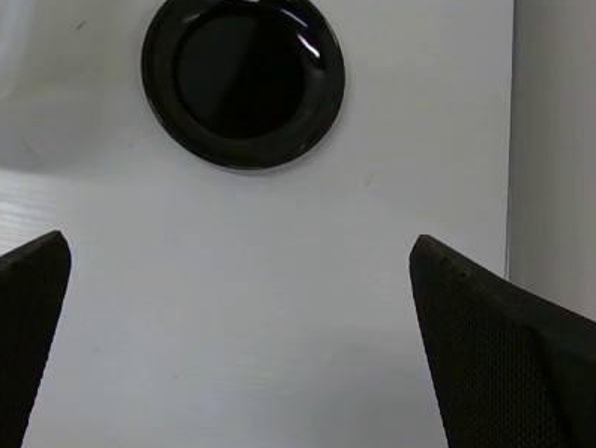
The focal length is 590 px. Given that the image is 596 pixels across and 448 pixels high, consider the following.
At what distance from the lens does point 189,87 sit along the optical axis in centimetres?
41.3

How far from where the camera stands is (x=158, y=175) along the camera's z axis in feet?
1.34

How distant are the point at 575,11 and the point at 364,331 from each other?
0.30 meters

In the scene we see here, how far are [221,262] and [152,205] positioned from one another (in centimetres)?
6.3

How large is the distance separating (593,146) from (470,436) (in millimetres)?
397

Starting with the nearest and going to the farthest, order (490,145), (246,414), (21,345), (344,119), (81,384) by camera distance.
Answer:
(21,345) → (81,384) → (246,414) → (344,119) → (490,145)

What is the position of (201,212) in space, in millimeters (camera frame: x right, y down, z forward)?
(-68, -8, 416)

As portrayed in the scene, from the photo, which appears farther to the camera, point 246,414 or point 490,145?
point 490,145

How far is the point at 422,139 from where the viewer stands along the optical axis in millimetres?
466

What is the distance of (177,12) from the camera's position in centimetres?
40.7

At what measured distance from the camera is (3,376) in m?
0.11

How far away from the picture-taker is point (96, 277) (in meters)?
0.39

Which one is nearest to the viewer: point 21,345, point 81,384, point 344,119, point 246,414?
point 21,345

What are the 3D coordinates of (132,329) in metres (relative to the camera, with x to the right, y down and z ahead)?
(-0.111, 0.071, 0.397)

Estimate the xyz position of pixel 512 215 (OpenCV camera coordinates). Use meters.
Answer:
(0.170, -0.007, 0.480)

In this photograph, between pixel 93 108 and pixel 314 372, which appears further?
pixel 314 372

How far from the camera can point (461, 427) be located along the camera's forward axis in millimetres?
116

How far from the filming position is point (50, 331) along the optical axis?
134 mm

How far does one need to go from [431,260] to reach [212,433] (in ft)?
1.04

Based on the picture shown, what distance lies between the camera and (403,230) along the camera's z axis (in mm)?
455

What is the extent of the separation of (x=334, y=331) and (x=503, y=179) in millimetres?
185

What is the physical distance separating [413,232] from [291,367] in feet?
0.45

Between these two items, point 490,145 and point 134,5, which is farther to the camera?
point 490,145
